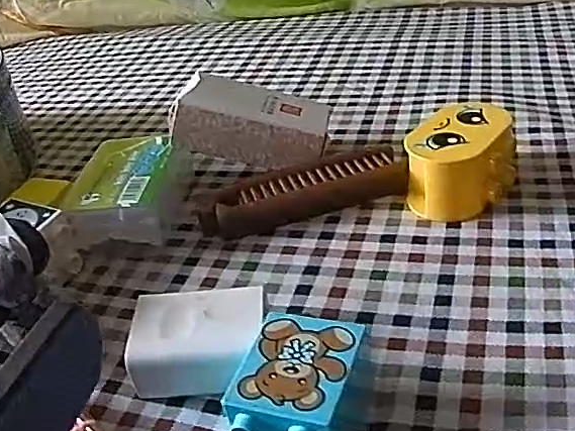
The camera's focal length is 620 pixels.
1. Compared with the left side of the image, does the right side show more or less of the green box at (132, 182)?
less
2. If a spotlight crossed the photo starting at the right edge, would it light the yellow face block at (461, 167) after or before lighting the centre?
before
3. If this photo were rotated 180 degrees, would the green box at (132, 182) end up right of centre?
yes
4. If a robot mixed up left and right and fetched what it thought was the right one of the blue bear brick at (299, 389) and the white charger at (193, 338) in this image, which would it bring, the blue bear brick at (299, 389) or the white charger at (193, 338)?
the white charger
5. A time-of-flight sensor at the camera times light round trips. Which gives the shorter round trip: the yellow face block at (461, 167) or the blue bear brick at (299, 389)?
the blue bear brick
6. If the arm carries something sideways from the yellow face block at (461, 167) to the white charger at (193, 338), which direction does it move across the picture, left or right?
left
